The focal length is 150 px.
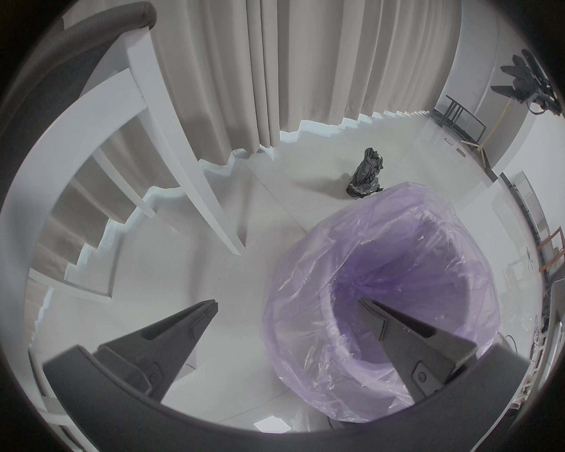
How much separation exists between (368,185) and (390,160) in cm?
40.5

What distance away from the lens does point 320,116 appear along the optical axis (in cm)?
64.9

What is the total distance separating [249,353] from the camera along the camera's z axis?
26.9 cm

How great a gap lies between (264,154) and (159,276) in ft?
1.898

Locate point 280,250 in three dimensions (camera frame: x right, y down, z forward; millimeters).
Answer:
(-5, 63, 394)

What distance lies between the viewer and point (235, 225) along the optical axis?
1.411ft

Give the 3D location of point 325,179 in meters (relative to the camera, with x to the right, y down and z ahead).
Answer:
(0.157, -0.169, 0.522)

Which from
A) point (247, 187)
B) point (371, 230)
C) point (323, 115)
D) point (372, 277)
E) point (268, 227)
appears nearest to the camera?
point (371, 230)

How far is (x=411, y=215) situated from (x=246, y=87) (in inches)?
20.31

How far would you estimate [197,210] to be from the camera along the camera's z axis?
456mm

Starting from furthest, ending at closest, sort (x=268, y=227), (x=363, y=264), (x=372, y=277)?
(x=268, y=227), (x=372, y=277), (x=363, y=264)

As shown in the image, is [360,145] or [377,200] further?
[360,145]

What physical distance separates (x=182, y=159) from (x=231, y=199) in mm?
345

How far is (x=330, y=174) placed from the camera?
0.534 metres

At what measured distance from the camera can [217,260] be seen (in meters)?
0.377

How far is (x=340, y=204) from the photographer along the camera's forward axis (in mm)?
468

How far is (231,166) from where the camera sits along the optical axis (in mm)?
559

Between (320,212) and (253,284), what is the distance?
27.8 cm

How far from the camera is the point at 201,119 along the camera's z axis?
14.57 inches

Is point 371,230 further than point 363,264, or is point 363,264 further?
point 363,264

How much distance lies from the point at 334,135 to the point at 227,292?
2.705 ft

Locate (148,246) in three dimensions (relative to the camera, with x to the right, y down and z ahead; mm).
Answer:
(-431, 64, 387)

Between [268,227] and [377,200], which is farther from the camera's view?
[268,227]
